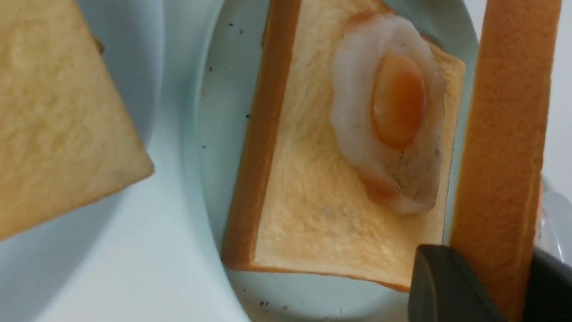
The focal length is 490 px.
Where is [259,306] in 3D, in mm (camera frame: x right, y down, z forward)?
(-10, 52, 176)

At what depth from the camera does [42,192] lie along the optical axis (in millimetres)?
99

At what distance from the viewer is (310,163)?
17.5 centimetres

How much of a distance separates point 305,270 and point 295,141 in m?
0.046

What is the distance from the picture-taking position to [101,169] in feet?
0.349

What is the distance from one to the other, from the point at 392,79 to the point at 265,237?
0.083 meters

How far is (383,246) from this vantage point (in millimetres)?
202

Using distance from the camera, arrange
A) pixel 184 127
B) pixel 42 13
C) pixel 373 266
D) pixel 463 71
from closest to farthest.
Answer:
pixel 42 13 < pixel 184 127 < pixel 373 266 < pixel 463 71

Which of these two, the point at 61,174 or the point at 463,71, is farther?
the point at 463,71

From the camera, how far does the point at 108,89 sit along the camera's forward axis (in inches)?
4.17

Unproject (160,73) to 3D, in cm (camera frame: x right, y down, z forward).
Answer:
(-3.4, -2.4, 13.3)

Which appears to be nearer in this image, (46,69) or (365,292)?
(46,69)

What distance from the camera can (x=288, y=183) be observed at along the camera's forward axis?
16.7 cm

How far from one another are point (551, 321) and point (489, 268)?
1.5 cm

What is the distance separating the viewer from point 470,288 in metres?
0.096

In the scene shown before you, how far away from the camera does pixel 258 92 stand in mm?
175

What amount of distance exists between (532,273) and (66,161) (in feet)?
0.326

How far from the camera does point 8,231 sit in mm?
95

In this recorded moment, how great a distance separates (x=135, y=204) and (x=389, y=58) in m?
0.111

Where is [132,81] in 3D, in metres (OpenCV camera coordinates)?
(-0.042, -0.022, 0.132)

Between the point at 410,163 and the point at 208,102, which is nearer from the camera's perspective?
the point at 208,102

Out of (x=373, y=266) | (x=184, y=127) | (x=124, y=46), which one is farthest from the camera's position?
(x=373, y=266)
